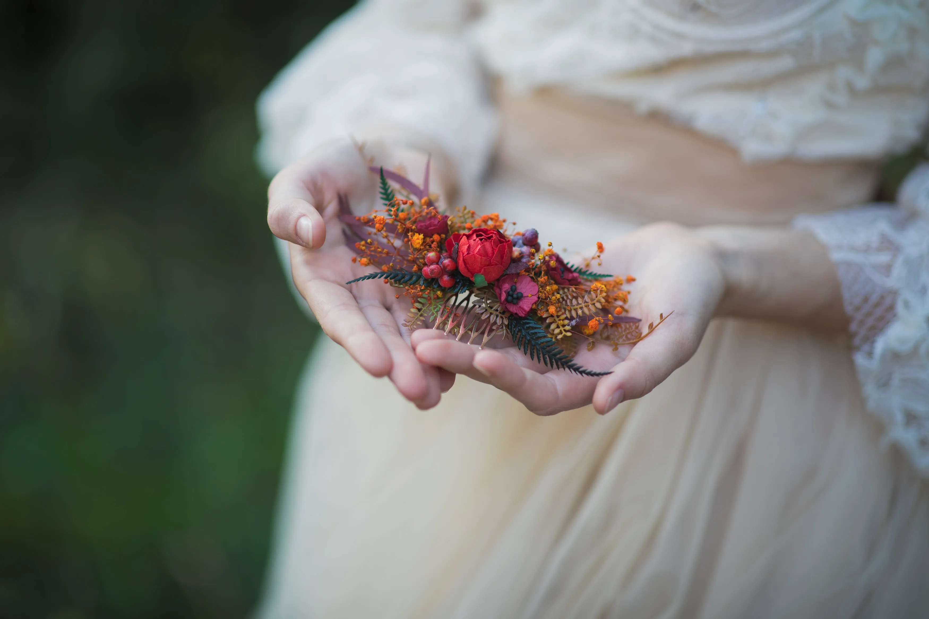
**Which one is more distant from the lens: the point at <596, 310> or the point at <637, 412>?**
The point at <637, 412>.

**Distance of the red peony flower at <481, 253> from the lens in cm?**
31.9 cm.

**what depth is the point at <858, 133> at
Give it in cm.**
39.4 cm.

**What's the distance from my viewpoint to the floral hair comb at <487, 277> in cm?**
32.4 cm.

